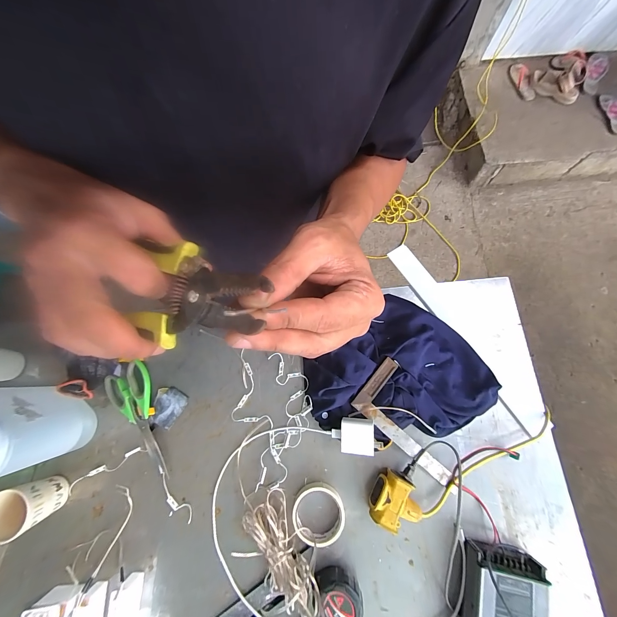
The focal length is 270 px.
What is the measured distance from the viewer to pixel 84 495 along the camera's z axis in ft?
1.68

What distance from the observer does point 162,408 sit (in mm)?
533

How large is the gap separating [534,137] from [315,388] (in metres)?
1.96

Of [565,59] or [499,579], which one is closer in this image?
[499,579]

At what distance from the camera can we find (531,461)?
0.50m

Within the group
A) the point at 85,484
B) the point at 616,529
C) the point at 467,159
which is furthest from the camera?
the point at 467,159

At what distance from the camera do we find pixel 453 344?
52.8cm

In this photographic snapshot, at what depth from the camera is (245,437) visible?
0.52 meters

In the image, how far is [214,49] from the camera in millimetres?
152

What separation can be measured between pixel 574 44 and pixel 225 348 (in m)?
2.59

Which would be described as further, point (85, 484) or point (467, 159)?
point (467, 159)

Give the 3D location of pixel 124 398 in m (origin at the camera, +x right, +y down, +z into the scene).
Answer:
(-0.354, 0.172, 0.516)

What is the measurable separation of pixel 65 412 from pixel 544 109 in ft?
7.99

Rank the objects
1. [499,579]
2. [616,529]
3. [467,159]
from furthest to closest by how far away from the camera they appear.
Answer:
[467,159]
[616,529]
[499,579]

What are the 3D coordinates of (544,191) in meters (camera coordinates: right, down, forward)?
(1.390, -0.694, 1.584)

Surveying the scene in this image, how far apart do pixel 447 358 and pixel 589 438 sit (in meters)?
1.28

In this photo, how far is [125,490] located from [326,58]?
0.68 m

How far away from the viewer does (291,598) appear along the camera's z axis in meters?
0.42

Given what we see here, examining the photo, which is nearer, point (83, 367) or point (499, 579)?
point (499, 579)

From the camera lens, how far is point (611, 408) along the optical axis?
3.953ft

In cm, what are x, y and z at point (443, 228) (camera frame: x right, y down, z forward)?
(75.2, -44.1, 148.9)

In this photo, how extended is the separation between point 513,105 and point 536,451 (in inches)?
74.81

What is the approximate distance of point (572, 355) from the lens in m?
1.29
